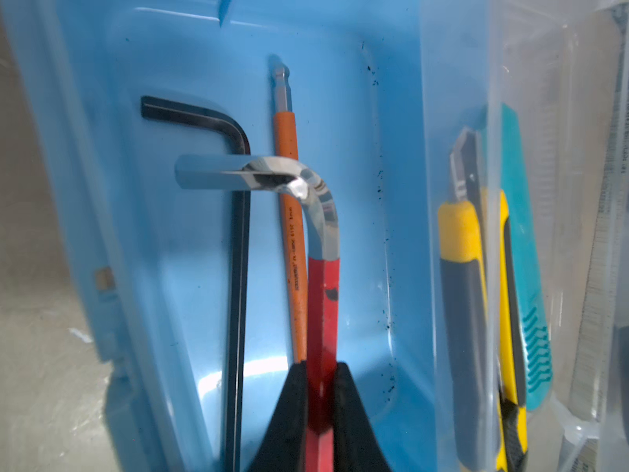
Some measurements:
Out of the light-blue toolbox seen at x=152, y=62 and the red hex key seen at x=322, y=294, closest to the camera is the red hex key.
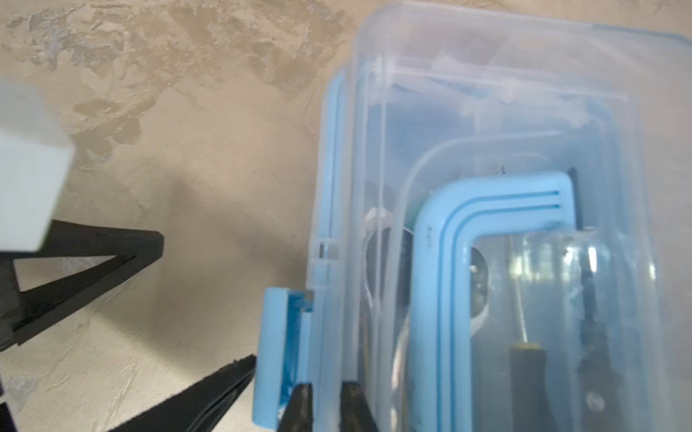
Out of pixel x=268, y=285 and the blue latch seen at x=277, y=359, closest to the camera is the blue latch seen at x=277, y=359.
